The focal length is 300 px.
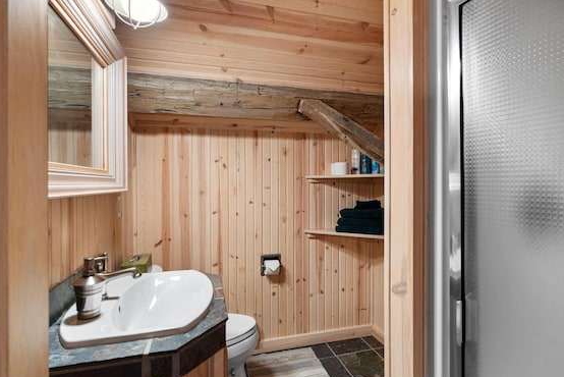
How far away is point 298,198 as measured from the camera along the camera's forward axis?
2.58m

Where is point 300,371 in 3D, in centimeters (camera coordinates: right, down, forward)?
(14, 134, 224)

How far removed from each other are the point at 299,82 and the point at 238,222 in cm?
118

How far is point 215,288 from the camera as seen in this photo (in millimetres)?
1408

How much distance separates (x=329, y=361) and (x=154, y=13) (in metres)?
2.51

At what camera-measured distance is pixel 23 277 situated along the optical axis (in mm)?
563

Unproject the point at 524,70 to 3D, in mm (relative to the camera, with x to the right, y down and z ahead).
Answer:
(495, -240, 604)

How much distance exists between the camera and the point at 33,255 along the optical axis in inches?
23.3

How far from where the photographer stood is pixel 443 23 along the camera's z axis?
29.9 inches

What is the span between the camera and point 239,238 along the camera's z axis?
8.08ft

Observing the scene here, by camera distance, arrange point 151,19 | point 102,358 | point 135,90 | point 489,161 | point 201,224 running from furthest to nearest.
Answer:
point 201,224 > point 135,90 > point 151,19 > point 102,358 > point 489,161

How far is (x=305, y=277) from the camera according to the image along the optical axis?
2.62 m

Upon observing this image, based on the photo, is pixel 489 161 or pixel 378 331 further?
pixel 378 331

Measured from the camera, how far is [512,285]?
2.07 ft

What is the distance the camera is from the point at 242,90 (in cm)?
196

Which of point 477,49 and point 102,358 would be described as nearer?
point 477,49

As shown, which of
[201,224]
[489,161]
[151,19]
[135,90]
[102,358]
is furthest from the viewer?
[201,224]

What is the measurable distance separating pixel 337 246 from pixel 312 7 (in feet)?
6.06

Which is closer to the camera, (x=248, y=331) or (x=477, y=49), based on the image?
(x=477, y=49)

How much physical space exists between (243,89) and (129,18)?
83 cm

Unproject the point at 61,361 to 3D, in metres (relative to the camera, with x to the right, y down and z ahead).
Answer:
(-0.58, 0.45, 0.82)

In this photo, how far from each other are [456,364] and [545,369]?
0.19 meters

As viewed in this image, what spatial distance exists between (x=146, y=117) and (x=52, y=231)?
4.28 feet
